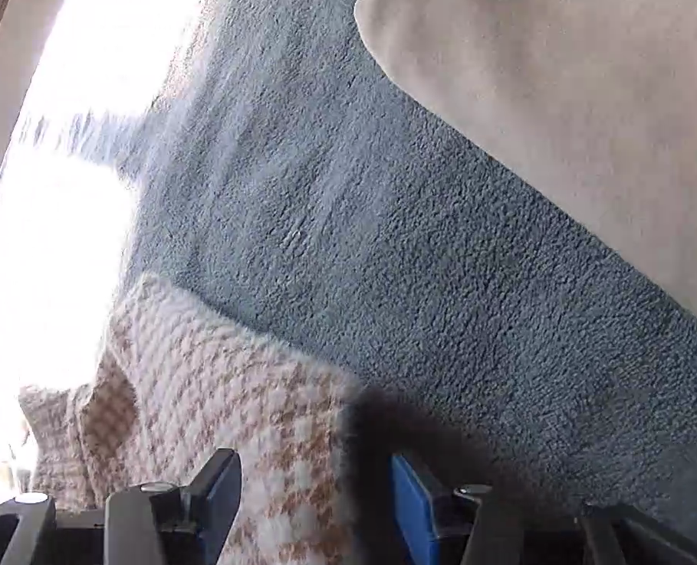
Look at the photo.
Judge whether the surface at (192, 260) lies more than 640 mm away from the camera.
Nope

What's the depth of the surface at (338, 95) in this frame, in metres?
0.224 m

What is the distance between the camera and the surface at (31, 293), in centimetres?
61.6 cm

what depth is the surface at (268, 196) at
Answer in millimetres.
247 mm

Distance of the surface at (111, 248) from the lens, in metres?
0.403 m

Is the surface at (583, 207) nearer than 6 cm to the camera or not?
Nope

